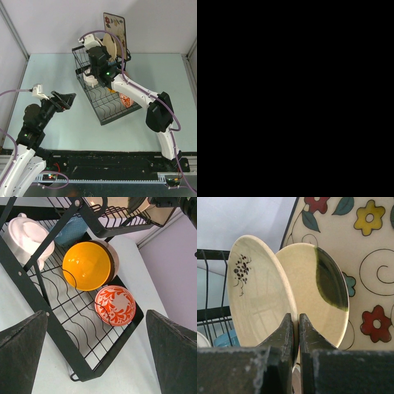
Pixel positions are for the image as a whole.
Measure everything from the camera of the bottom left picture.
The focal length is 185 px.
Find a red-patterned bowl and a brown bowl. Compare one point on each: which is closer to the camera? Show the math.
Red-patterned bowl: at (115, 305), depth ~ 53.0 cm
Brown bowl: at (114, 258), depth ~ 46.9 cm
Compare the depths: 46.9 < 53.0
Answer: brown bowl
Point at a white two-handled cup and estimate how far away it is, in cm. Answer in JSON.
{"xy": [27, 235], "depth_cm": 38.6}
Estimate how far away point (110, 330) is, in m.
0.495
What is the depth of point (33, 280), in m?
0.412
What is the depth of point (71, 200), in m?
0.249
